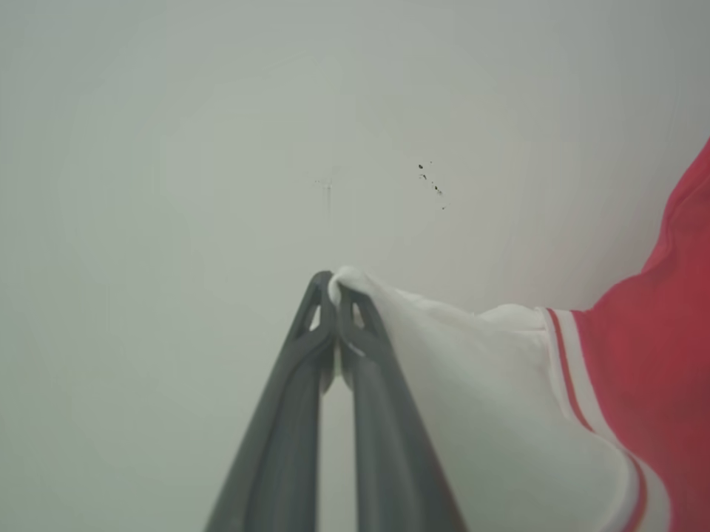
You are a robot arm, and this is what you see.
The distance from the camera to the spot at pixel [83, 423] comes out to 35.2 centimeters.
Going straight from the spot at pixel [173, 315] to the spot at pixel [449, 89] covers 35.8 centimeters.
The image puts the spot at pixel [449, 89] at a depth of 36.7 centimeters.
